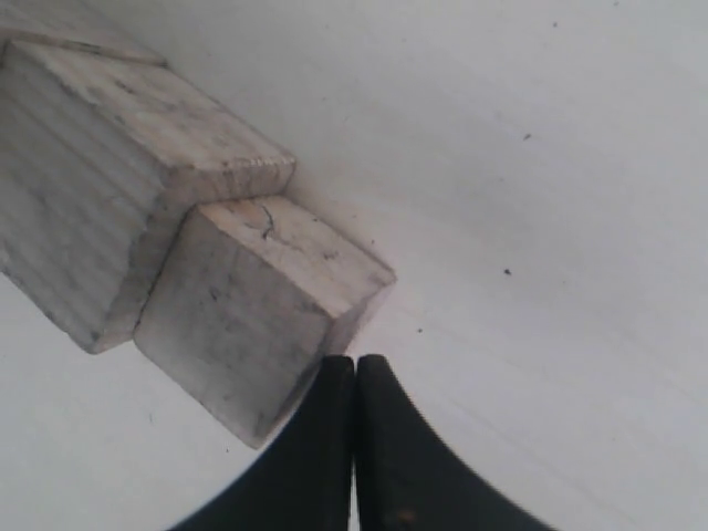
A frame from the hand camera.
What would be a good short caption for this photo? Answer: Gripper approaching a row of worn blocks
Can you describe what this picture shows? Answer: A few worn, wooden-looking blocks sit in a row on a pale surface dotted with dark specks, with dark gripper fingers reaching in from the bottom edge.
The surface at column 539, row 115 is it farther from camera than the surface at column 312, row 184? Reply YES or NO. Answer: NO.
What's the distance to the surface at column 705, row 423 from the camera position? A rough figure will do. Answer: The surface at column 705, row 423 is at a depth of 0.12 meters.
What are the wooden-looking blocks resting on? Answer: A pale, speckled surface
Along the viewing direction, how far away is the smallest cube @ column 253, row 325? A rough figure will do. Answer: The range from the camera to the smallest cube @ column 253, row 325 is 0.11 meters.
